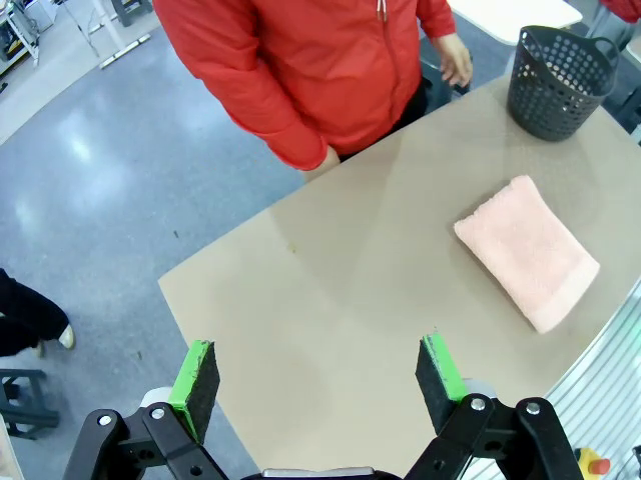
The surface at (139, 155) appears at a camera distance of 196 centimetres.
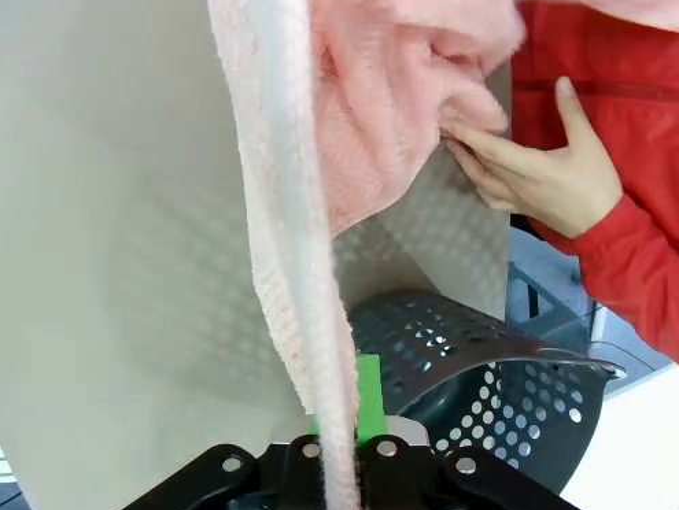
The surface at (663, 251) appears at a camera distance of 36 centimetres.
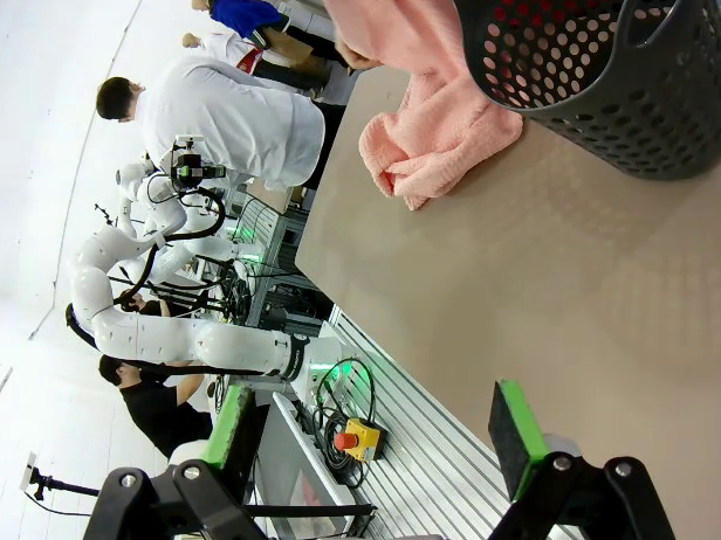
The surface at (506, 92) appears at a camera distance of 35 centimetres.
